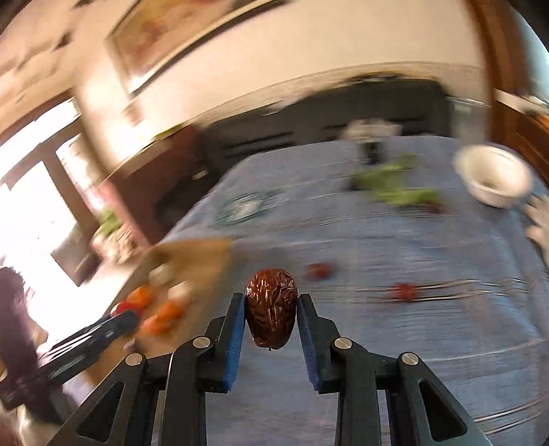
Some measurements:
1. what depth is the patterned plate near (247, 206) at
50 cm
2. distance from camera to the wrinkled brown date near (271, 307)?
10 cm
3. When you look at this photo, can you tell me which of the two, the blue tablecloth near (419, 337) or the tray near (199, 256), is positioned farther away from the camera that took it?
the tray
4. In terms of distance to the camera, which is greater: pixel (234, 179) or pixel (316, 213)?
pixel (234, 179)
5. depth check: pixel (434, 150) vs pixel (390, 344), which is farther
pixel (434, 150)
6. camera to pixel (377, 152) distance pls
46 cm
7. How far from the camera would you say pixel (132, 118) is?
206 cm
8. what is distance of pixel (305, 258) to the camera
31 cm
